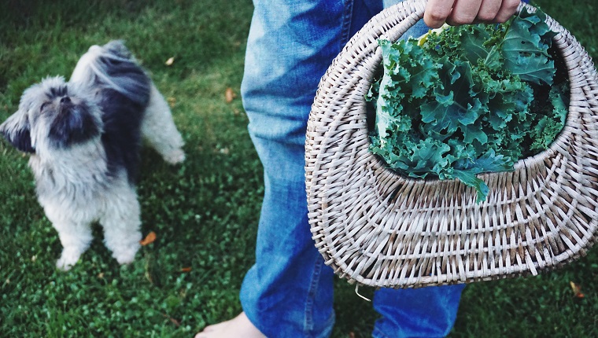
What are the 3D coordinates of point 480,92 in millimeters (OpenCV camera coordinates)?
(414, -175, 1239)

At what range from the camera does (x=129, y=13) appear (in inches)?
173

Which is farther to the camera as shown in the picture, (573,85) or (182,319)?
(182,319)

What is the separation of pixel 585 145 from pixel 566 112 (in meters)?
0.09

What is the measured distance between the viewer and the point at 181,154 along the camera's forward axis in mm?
3195

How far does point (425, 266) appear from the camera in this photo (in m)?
1.32

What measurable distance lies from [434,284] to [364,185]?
0.33 metres

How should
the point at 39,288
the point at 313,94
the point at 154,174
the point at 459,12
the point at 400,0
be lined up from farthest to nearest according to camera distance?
1. the point at 154,174
2. the point at 39,288
3. the point at 313,94
4. the point at 400,0
5. the point at 459,12

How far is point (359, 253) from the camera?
1.28m

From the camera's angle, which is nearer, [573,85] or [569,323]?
[573,85]

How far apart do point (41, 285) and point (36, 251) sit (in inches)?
8.8

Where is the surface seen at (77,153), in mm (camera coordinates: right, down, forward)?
(-1013, -70, 2482)

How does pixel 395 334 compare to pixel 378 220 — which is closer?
pixel 378 220

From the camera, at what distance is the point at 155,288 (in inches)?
100

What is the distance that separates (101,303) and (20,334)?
36cm

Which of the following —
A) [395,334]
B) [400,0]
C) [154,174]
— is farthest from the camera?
[154,174]

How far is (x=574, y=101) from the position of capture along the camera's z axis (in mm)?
1246

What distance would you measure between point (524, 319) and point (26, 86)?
10.8 feet

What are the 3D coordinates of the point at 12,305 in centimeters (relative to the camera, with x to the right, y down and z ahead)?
(-131, 63, 249)

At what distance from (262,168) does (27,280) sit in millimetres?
1308

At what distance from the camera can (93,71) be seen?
9.04 feet

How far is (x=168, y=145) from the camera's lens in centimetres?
312

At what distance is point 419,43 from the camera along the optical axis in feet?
4.27
